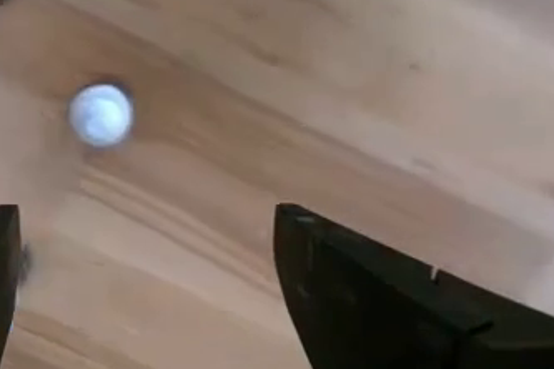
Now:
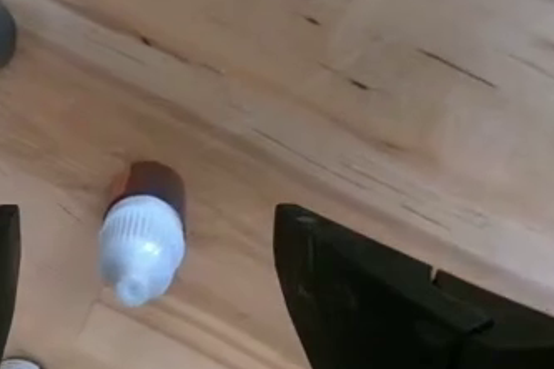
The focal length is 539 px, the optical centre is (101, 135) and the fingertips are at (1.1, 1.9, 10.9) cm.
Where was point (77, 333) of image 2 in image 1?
[54, 216]
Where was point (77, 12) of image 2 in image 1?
out of view
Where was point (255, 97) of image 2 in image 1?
[181, 24]
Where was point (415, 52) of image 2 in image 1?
out of view
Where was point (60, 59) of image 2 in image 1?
out of view
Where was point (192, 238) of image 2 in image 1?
[139, 135]
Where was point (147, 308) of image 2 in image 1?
[109, 193]
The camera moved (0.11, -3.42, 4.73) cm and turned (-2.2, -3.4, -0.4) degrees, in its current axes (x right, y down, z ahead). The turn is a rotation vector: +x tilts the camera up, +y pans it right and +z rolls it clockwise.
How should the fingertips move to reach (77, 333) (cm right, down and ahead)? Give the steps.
Same point in image 1: (54, 216)
Lens distortion: small
With the camera's turn undone = (54, 216) rotated by (2.2, 3.4, 0.4) degrees = (86, 194)
Shift in y = 194 − 333 = -139 px
Pixels from centre = 194 − 135 = 59 px
Depth = (focal length × move down − pixels from centre × move ahead) / shift = (539 × (-3.42) − 59 × 4.73) / (-139) = (-1843.38 − 279.07) / (-139) = -2122.45 / (-139) = 15.3 cm
Right of the camera = (x − centre x) × depth / focal length = (77 − 101) × 15.3 / 539 = -0.7 cm
Down from the camera = (y − centre y) × depth / focal length = (333 − 135) × 15.3 / 539 = 5.6 cm
From the fingertips = (right, down, depth) − fingertips = (-0.7, 5.6, 15.3) − (1.1, 1.9, 10.9) = (-1.8, 3.7, 4.4) cm
Is that point where the fingertips would close? no
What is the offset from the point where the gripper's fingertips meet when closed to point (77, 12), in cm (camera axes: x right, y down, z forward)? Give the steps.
Same point in image 1: out of view, so can't triangulate
Estimated depth ≈ 13.0 cm
Right of the camera = (x − centre x) × depth / focal length = (77 − 101) × 13.0 / 539 = -0.6 cm
Down from the camera = (y − centre y) × depth / focal length = (12 − 135) × 13.0 / 539 = -3.0 cm
From the fingertips = (right, down, depth) − fingertips = (-0.6, -3.0, 13.0) − (1.1, 1.9, 10.9) = (-1.7, -4.9, 2.1) cm
Is that point where the fingertips would close? no
